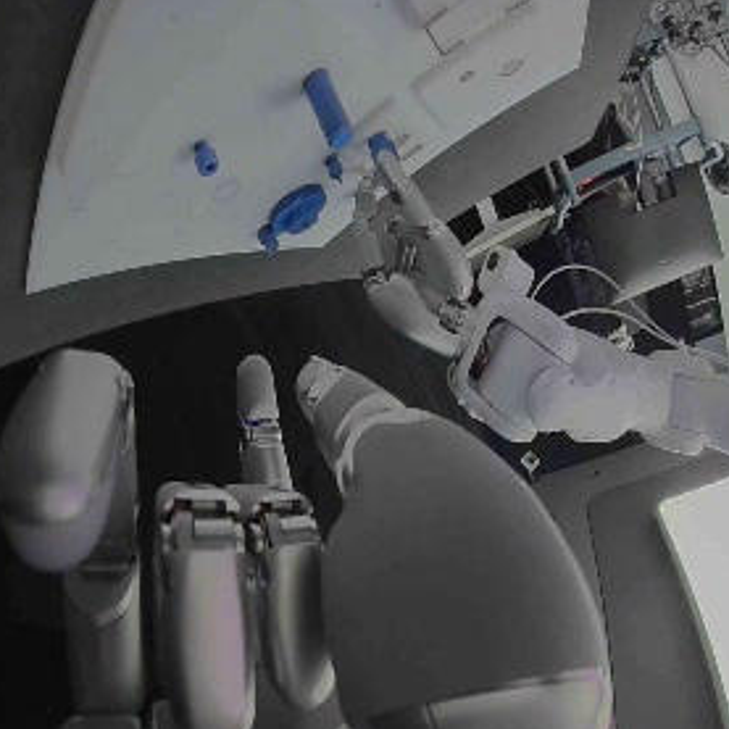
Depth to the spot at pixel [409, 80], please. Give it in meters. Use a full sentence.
The depth of the spot at pixel [409, 80] is 0.241 metres.
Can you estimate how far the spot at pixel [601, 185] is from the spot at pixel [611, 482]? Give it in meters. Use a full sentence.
The direct distance between the spot at pixel [611, 482] and the spot at pixel [601, 185] works out to 1.893 metres.
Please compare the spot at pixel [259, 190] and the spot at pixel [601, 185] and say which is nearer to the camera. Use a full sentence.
Comparing how far the spot at pixel [259, 190] and the spot at pixel [601, 185] are from the camera, the nearer is the spot at pixel [259, 190].
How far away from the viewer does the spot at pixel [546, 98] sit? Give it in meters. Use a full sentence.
Relative to the camera, the spot at pixel [546, 98] sits at a depth of 0.380 metres.
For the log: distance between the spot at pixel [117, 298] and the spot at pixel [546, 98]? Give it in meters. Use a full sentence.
The actual distance between the spot at pixel [117, 298] and the spot at pixel [546, 98] is close to 0.511 metres.
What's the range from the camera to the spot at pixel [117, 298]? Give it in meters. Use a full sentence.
From the viewpoint of this photo, the spot at pixel [117, 298] is 0.285 metres away.
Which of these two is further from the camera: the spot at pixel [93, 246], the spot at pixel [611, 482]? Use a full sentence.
Measured from the camera, the farther of the spot at pixel [93, 246] and the spot at pixel [611, 482] is the spot at pixel [611, 482].
